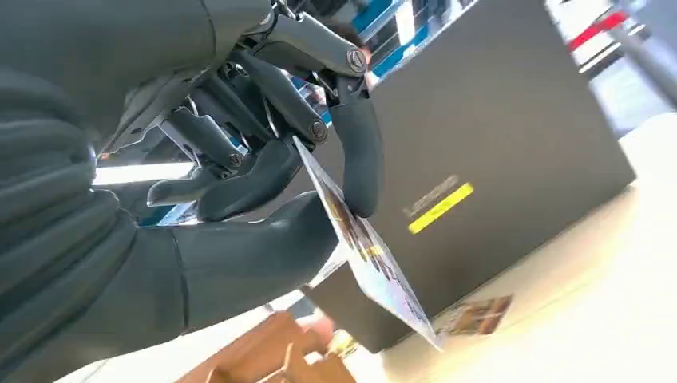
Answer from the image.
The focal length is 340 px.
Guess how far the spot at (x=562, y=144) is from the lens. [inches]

About 12.9 in

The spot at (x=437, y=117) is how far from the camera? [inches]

About 12.4 in

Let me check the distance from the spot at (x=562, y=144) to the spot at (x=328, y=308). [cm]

About 29.7 cm

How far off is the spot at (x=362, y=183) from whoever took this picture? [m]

About 0.140 m

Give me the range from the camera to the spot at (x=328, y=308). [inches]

About 15.3 in

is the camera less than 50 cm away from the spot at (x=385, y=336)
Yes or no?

Yes

